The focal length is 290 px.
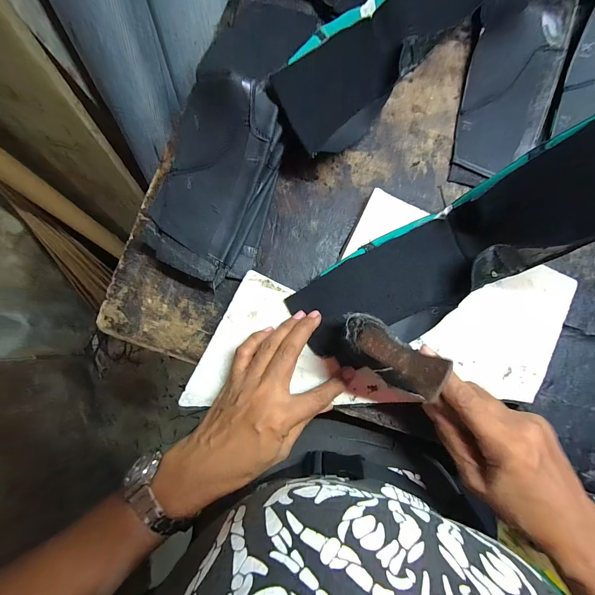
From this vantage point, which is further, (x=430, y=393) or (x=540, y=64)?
(x=540, y=64)

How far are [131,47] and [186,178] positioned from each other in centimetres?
23.0

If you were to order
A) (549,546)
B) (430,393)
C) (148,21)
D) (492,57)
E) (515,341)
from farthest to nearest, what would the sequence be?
(148,21) → (492,57) → (515,341) → (549,546) → (430,393)

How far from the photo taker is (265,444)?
21.9 centimetres

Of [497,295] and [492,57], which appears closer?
[497,295]

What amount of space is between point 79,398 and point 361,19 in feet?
3.826

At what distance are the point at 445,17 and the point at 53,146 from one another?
62.5 centimetres

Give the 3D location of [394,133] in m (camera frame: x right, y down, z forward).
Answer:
(0.112, -0.190, 0.340)

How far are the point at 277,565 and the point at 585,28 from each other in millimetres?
525

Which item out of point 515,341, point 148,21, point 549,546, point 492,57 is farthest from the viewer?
point 148,21

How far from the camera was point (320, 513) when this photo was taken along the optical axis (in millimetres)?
177

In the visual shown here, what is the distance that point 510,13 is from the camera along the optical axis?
12.28 inches

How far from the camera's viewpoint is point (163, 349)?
11.99 inches

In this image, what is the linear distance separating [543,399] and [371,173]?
295 millimetres

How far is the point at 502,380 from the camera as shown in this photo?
0.278m

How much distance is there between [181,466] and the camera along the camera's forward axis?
22.2cm

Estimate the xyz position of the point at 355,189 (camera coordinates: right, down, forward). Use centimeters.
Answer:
(6.5, -12.1, 32.9)

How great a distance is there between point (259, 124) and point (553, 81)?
1.016ft

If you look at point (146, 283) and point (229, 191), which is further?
point (146, 283)

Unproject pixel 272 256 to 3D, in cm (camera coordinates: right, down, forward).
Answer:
(-2.7, -4.5, 31.9)

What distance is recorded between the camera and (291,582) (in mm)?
147

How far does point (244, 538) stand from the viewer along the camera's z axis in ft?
0.549

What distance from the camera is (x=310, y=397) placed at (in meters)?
0.245
